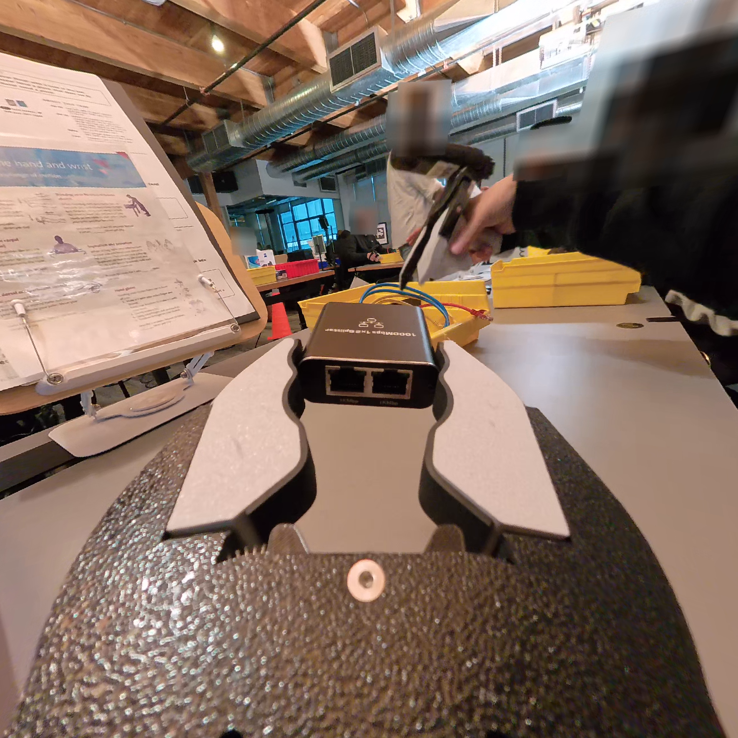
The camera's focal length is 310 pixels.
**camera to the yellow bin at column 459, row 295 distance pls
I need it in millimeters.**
Looks like 569 mm.

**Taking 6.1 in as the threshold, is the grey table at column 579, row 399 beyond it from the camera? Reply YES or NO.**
YES

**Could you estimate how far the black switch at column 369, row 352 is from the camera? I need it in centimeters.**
11.5 cm.

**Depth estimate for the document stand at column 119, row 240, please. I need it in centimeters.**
Around 39.3 cm.

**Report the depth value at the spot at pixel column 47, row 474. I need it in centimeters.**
About 34.5 cm.

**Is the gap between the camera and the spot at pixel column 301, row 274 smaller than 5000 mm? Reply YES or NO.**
YES

